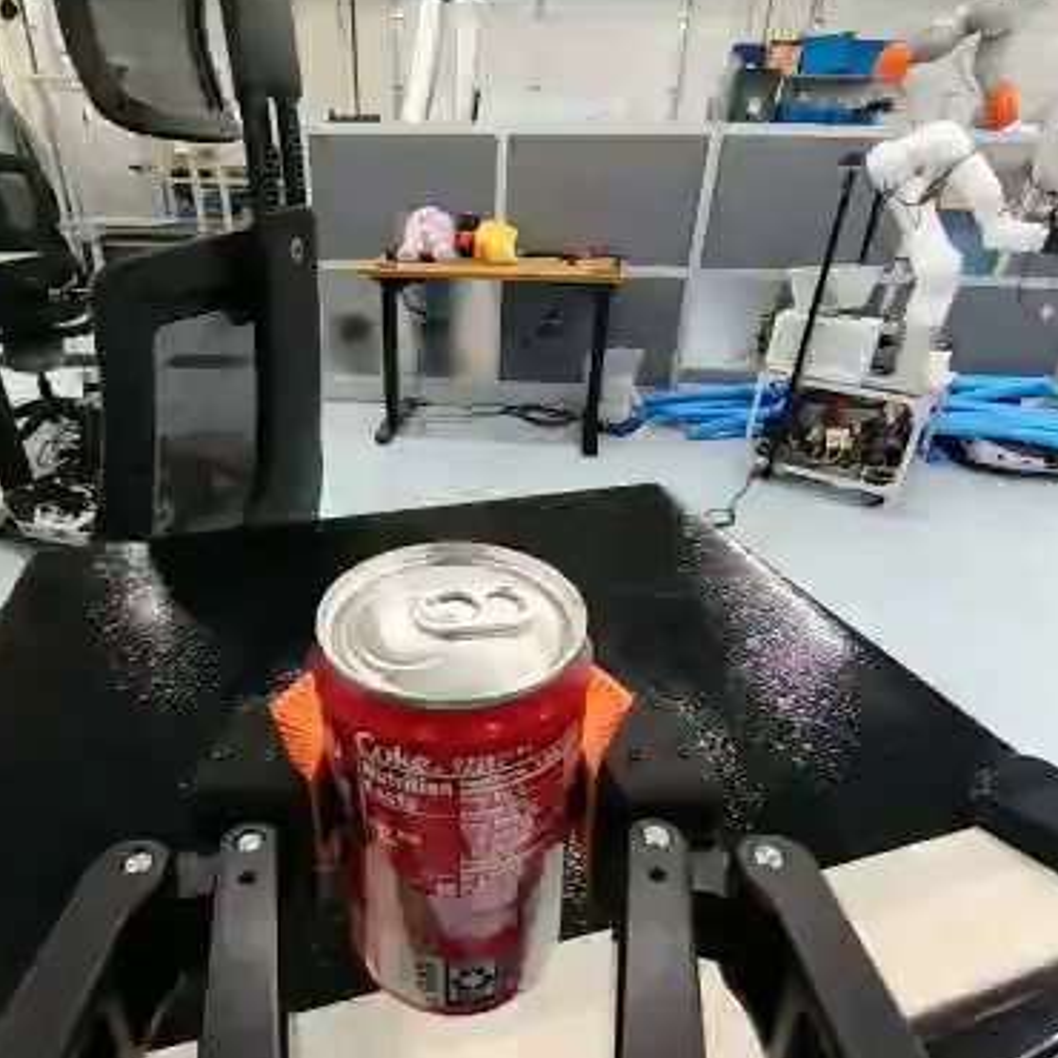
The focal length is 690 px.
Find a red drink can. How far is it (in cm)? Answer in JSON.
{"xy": [456, 653], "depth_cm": 13.2}
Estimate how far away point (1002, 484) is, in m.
2.757
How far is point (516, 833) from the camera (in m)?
0.141
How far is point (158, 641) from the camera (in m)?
0.374
